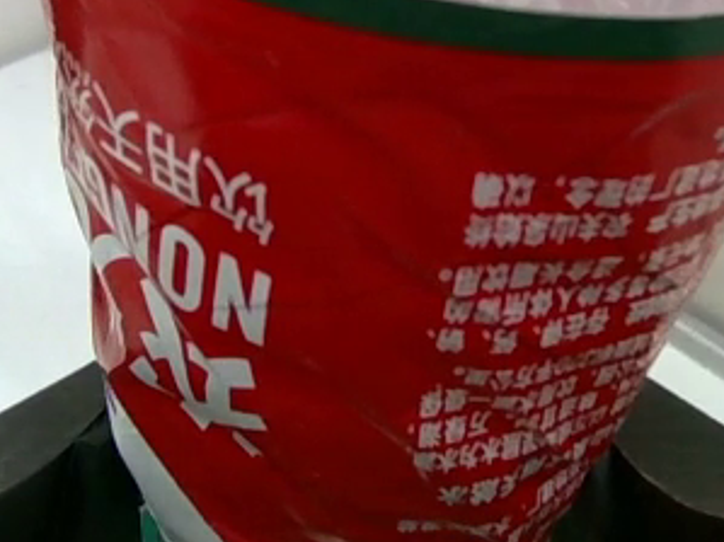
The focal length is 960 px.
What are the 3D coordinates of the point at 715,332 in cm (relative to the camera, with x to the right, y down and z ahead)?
(26.9, 4.6, 72.3)

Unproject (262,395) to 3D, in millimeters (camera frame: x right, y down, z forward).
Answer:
(-7, 9, 74)

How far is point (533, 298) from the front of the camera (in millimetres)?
67

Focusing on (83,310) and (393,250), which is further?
(83,310)

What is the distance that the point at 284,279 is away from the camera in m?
0.07

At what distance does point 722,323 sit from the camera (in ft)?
2.38

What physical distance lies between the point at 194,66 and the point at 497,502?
4.5 cm

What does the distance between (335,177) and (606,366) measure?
1.11 inches

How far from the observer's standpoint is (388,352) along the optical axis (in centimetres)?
7.0

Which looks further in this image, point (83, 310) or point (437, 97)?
point (83, 310)

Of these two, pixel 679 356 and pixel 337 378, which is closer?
pixel 337 378

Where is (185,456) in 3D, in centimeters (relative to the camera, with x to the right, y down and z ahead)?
(-1.5, 1.5, 8.2)

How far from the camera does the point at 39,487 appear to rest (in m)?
0.08

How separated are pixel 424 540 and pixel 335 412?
0.66 inches

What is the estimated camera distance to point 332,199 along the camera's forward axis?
6.3cm

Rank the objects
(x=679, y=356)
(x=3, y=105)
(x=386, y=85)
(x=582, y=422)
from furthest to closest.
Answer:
(x=3, y=105) > (x=679, y=356) > (x=582, y=422) > (x=386, y=85)

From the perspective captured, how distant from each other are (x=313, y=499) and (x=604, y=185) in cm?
3.6

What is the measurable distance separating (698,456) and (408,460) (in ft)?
0.08

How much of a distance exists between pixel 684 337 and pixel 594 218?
696 millimetres

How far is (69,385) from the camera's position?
0.10m

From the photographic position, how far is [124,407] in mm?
86

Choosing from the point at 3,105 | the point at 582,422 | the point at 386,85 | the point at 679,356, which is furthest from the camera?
the point at 3,105

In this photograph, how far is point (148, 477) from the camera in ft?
0.29
